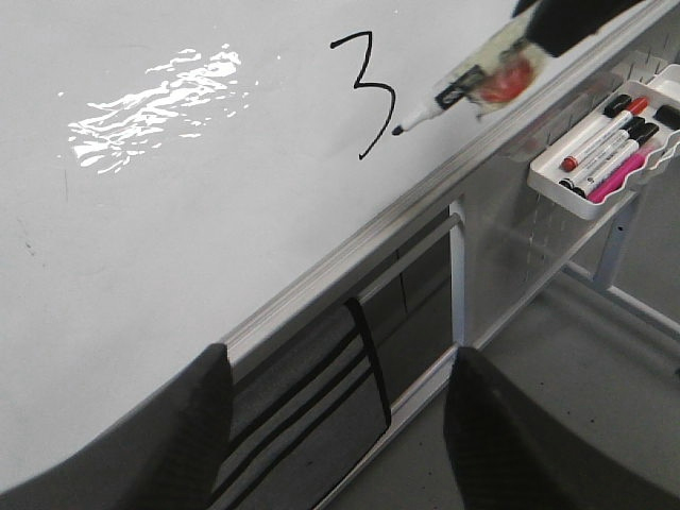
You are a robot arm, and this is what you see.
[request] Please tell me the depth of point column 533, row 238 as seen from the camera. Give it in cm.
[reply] 68.6 cm
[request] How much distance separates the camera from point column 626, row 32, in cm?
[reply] 46.2 cm
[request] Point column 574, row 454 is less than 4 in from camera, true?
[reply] Yes
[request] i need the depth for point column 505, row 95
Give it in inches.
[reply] 11.0 in
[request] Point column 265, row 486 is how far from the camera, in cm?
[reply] 50.1 cm
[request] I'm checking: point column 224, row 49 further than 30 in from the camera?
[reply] No
